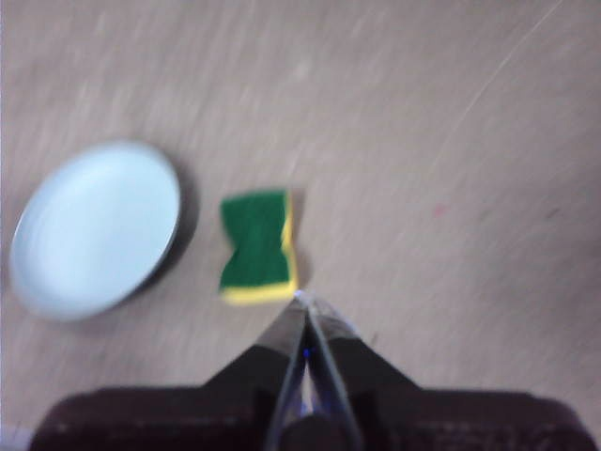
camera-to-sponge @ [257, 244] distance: 37.7 centimetres.
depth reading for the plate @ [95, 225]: 47.0 centimetres.
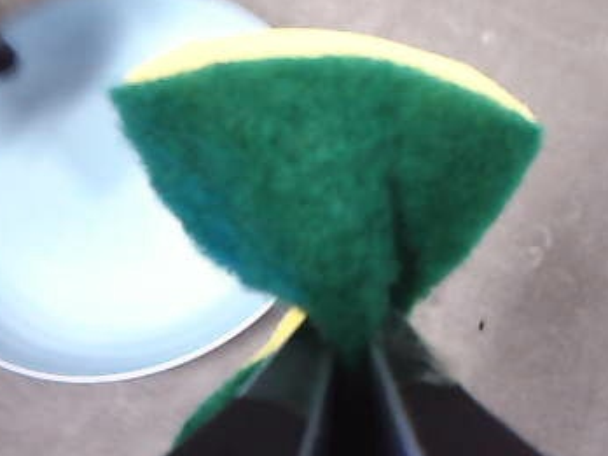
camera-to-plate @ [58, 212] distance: 39.1 centimetres.
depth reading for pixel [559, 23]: 43.6 centimetres.
